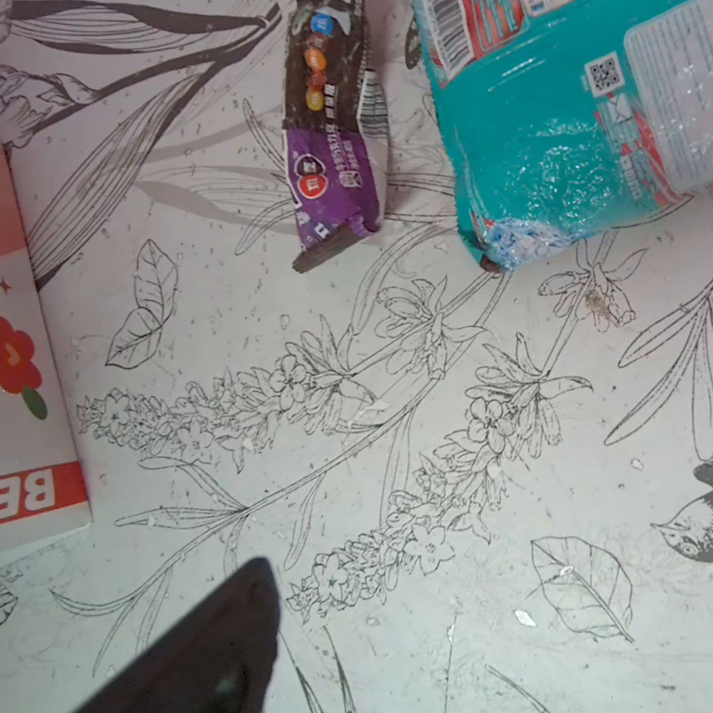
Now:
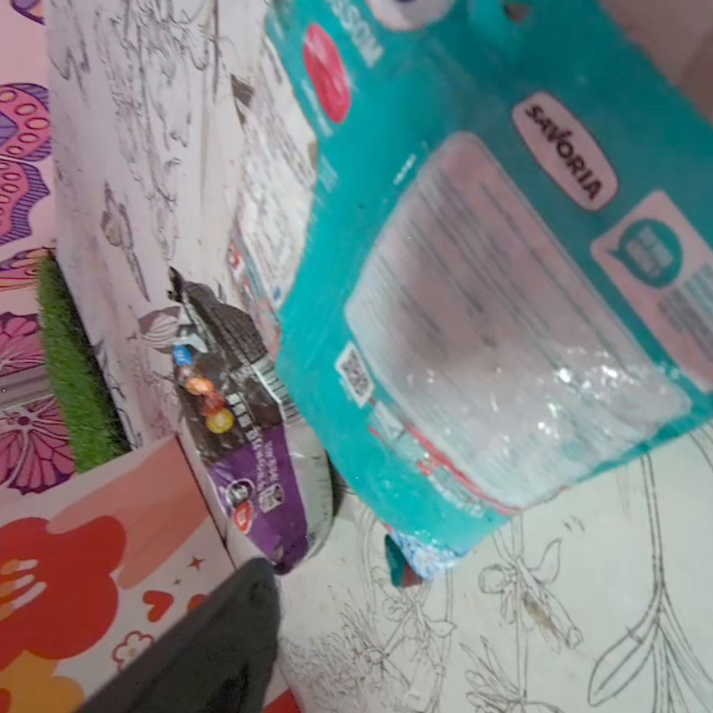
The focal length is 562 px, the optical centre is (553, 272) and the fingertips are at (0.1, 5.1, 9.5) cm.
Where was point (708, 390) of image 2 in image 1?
out of view
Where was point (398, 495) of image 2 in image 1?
[562, 176]
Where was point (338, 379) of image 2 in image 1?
[579, 76]
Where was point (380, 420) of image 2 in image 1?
[610, 108]
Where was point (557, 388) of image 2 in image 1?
out of view
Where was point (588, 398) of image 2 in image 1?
out of view
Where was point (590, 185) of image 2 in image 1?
out of view
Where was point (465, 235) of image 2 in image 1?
out of view
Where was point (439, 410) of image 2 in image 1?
[675, 108]
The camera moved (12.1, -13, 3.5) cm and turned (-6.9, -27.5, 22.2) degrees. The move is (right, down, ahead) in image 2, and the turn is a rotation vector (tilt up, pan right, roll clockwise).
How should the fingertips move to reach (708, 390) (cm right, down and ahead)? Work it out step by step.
Match in image 1: out of view, so can't triangulate
Depth ≈ 8.7 cm
Right of the camera = (x − centre x) × depth / focal length = (708 − 553) × 8.7 / 562 = 2.4 cm
Down from the camera = (y − centre y) × depth / focal length = (390 − 272) × 8.7 / 562 = 1.8 cm
From the fingertips = (right, down, depth) − fingertips = (2.4, 1.8, 8.7) − (0.1, 5.1, 9.5) = (2.3, -3.3, -0.8) cm
Would the fingertips close on that exact spot? no
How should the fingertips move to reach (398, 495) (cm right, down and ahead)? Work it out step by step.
Match in image 1: (562, 176)
Lens distortion: small
Corrected for the turn = (562, 176) rotated by (6.9, 27.5, -22.2) degrees = (794, 36)
Parallax in y = 36 − 495 = -459 px
Pixels from centre = 36 − 272 = -236 px
Depth = (focal length × move down − pixels from centre × move ahead) / parallax = (562 × (-13) − (-236) × 3.5) / (-459) = (-7306 − (-826)) / (-459) = -6480 / (-459) = 14.1 cm
Right of the camera ≈ -3.9 cm
Down from the camera ≈ 5.2 cm
From the fingertips = (right, down, depth) − fingertips = (-3.9, 5.2, 14.1) − (0.1, 5.1, 9.5) = (-4.0, 0.1, 4.6) cm
Would the fingertips close on that exact spot? no
